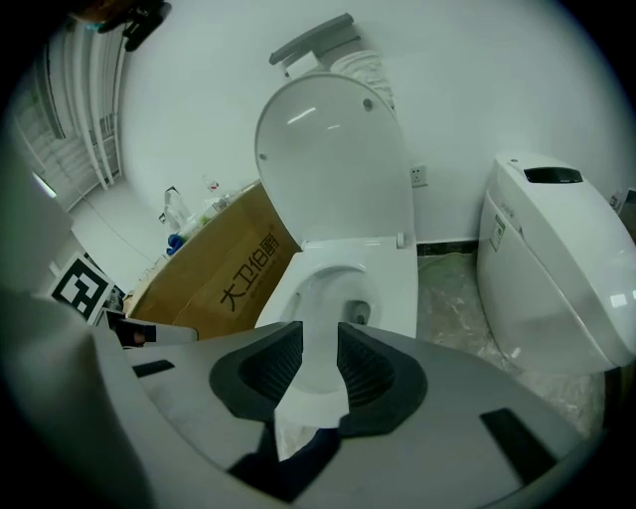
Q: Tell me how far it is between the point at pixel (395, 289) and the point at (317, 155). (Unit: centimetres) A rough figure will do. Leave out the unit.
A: 32
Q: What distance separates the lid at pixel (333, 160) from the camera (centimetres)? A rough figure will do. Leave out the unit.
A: 29
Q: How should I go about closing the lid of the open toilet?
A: Hold the raised lid near its top edge and lower it slowly so it doesn't slam.
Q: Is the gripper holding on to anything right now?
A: No, it looks empty.
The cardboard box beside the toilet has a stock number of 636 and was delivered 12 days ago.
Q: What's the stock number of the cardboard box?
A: 636
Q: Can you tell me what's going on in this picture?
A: A gripper with black ribbed fingers faces a white toilet with its lid up, with a brown cardboard box on the left and another white, rounded fixture on the right, in a white-walled room.
